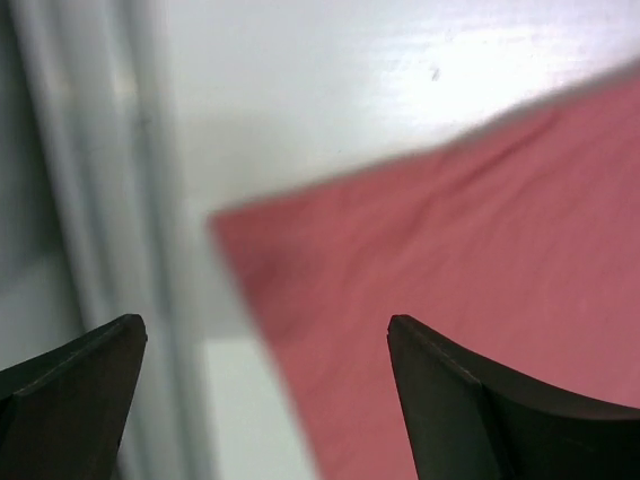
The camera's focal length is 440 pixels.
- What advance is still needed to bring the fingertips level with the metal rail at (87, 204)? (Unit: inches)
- 2.7 inches
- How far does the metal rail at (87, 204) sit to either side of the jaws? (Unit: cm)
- left by 8.0 centimeters
